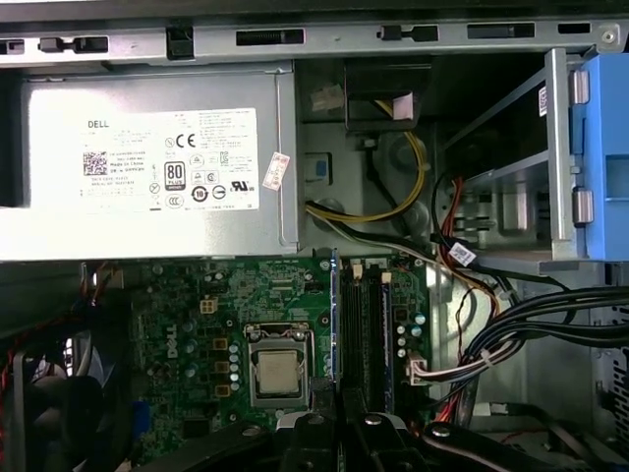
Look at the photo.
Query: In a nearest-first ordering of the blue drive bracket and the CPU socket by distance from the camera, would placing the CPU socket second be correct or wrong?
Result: Correct
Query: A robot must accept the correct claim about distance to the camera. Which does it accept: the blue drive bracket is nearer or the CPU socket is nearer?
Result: The blue drive bracket is nearer
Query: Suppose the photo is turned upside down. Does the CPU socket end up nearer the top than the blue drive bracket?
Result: Yes
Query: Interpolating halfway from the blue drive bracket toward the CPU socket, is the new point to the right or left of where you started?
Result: Left
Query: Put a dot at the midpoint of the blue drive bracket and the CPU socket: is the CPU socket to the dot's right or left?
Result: Left
